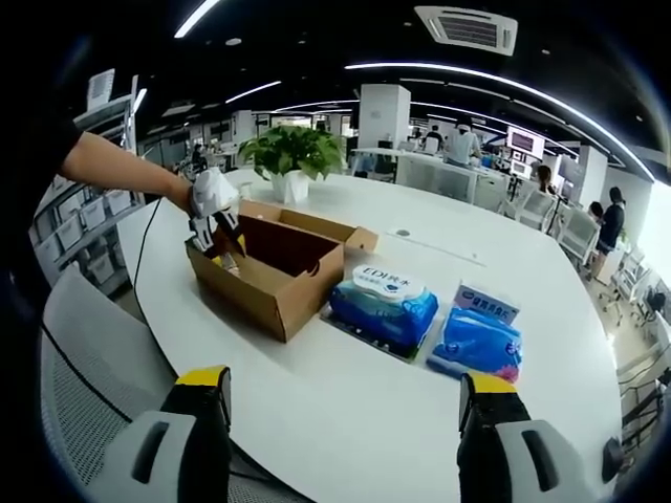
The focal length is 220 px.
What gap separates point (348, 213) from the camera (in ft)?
2.356

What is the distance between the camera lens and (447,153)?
2282mm

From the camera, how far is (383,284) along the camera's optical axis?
30.3 cm

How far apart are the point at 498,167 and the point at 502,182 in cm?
250.8

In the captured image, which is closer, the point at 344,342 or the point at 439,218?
the point at 344,342

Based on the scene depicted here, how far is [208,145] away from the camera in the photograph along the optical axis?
4.689 metres

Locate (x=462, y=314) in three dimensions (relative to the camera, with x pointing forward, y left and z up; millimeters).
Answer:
(270, -160, -61)

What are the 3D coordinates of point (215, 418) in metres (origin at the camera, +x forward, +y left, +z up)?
(0.058, 0.049, -0.055)

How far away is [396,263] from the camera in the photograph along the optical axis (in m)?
0.477

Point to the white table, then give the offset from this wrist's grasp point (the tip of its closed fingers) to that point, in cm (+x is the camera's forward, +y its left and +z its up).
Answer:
[346,398], offset (10.5, 1.1, -9.8)

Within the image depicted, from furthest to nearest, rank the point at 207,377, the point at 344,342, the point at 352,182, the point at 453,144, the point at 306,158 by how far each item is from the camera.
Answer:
the point at 453,144 > the point at 352,182 > the point at 306,158 > the point at 344,342 > the point at 207,377

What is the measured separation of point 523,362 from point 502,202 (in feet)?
8.916

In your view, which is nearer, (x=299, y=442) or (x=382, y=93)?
(x=299, y=442)

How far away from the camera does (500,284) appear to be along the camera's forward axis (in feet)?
1.381

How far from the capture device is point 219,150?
4.750m

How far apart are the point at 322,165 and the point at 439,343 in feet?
2.302

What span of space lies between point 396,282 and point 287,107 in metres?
6.875

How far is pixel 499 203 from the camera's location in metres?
2.295
